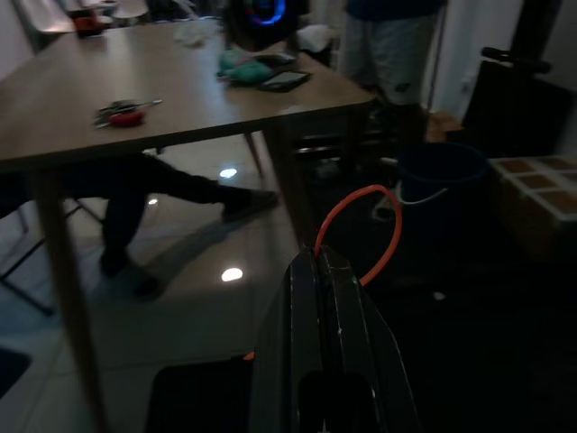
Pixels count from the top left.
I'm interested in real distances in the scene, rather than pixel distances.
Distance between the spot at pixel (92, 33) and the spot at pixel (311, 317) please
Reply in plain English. The spot at pixel (311, 317) lies at a distance from the spot at pixel (92, 33) of about 137.9 cm.
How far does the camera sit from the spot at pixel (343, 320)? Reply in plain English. By my estimate, the spot at pixel (343, 320) is 7.5 cm from the camera.
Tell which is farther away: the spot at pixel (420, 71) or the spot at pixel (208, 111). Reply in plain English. Of the spot at pixel (420, 71) and the spot at pixel (208, 111), the more remote from the camera is the spot at pixel (420, 71).
